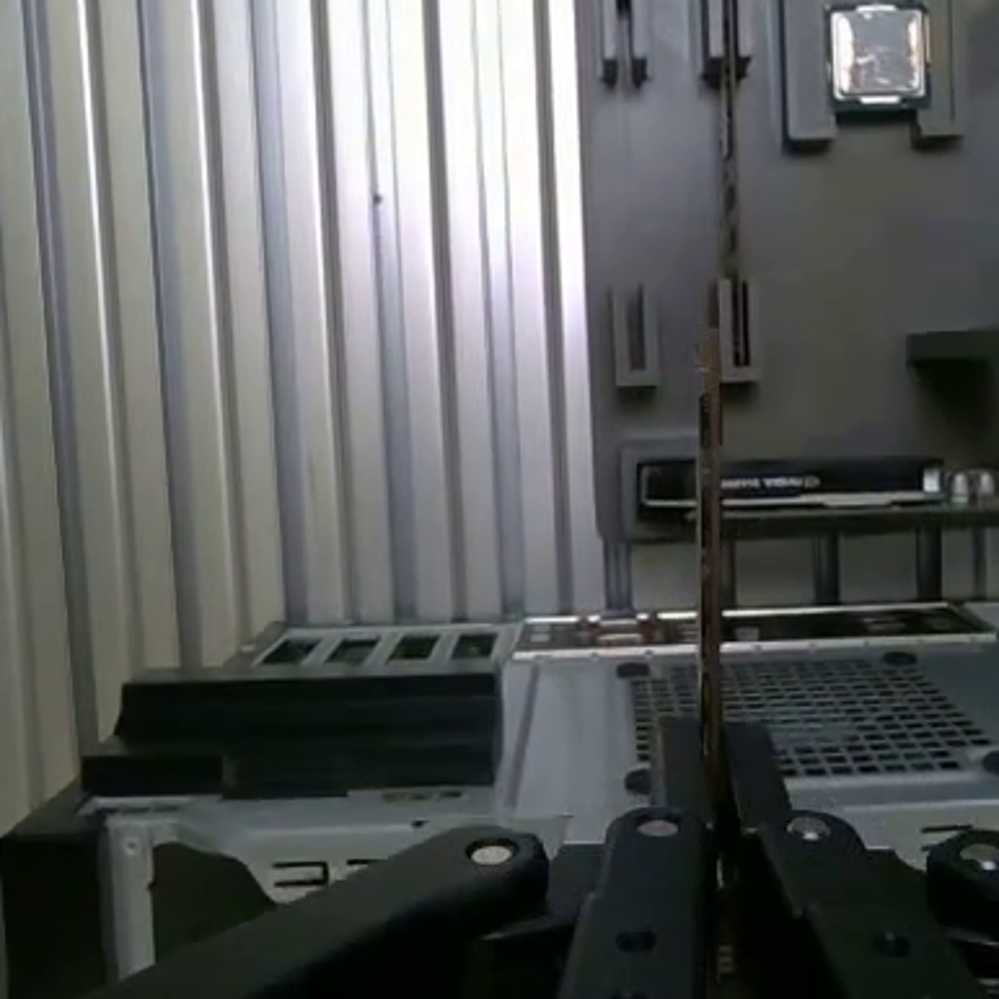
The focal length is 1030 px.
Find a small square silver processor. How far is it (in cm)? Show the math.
Position in the image: (881, 42)
Edge pixels: (878, 3), (878, 109)
Span in the image = 109 − 3 = 106 px
Real span ≈ 3.6 cm
Distance from the camera = focal length × real span / span in the image = 1030 × 3.6 / 106 = 35.0 cm
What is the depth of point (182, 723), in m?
0.234
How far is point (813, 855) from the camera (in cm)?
11.0
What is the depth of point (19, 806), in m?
0.375
